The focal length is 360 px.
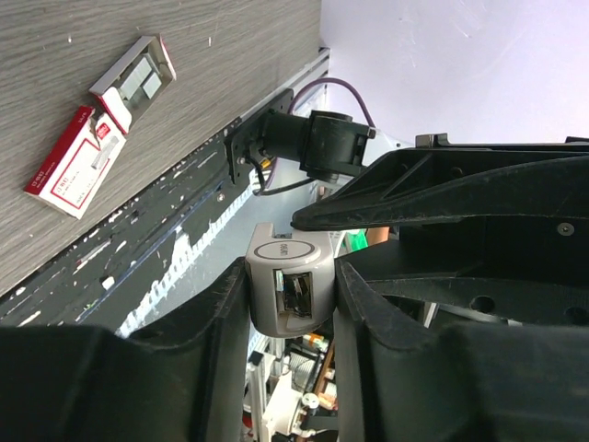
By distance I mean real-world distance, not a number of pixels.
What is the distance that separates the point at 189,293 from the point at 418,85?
56.6 centimetres

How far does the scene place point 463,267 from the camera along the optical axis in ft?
0.523

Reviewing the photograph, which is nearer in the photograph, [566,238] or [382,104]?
[566,238]

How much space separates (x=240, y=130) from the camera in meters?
0.451

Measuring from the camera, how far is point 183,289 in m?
0.430

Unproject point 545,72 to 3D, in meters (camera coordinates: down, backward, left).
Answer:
(-0.255, -0.607, -0.426)

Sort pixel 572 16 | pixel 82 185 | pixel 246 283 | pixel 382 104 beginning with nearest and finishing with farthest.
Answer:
pixel 246 283, pixel 82 185, pixel 572 16, pixel 382 104

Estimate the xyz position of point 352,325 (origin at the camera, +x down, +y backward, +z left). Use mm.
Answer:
(22, -79, -13)

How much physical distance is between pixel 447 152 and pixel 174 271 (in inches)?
12.66

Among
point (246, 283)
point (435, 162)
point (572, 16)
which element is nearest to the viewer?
point (246, 283)

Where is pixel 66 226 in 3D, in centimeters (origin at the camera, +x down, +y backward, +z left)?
(0.3, -25.8, 16.5)

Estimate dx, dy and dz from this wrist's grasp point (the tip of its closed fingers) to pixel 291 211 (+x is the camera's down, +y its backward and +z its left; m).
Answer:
(-0.040, -0.611, 0.005)

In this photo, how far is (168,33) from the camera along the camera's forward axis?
302mm

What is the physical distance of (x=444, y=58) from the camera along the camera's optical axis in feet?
2.117

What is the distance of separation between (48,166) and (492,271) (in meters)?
0.259

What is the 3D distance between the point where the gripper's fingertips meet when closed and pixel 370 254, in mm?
51

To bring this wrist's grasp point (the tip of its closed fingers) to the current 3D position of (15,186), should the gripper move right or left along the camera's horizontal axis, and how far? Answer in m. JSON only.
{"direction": "left", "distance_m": 0.167}

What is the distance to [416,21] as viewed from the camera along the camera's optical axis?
0.623 meters

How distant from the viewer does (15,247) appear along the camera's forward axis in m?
0.226

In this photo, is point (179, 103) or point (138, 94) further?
point (179, 103)

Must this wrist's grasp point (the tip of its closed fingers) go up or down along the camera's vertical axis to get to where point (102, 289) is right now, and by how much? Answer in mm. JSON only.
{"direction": "down", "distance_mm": 41}

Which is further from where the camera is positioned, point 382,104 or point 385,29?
point 382,104

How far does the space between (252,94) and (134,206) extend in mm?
234

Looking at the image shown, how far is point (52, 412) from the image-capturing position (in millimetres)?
29

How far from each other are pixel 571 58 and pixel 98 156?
2.335ft

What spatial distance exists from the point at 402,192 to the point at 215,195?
12.35 inches

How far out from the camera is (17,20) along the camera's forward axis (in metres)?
0.196
